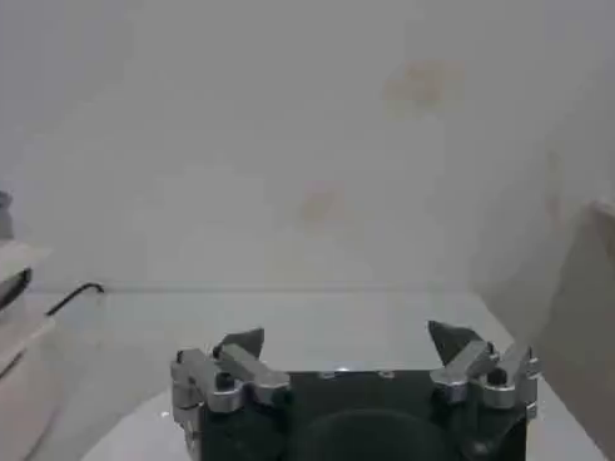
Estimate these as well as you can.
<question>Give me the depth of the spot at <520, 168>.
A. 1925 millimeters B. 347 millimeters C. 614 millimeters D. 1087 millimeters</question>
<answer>C. 614 millimeters</answer>
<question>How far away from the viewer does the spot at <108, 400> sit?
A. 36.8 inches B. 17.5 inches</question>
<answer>B. 17.5 inches</answer>
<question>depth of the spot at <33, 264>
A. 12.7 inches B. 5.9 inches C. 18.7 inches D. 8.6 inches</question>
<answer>A. 12.7 inches</answer>
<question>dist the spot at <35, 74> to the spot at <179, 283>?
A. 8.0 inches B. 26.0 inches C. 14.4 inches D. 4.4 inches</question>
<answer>C. 14.4 inches</answer>
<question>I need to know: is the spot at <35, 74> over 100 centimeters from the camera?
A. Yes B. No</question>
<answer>B. No</answer>
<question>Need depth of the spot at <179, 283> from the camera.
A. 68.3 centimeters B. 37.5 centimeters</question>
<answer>A. 68.3 centimeters</answer>
